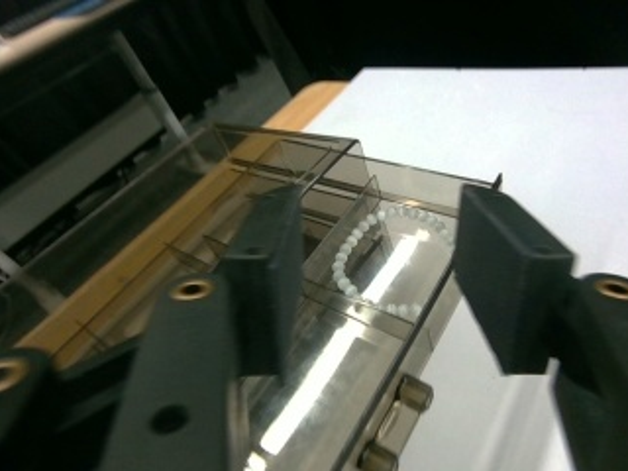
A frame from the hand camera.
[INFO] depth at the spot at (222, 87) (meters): 2.47
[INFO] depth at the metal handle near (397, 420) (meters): 0.14
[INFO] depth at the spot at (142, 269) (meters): 0.30
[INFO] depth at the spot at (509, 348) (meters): 0.08
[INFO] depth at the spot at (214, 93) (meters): 2.44
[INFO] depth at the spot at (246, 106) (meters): 2.32
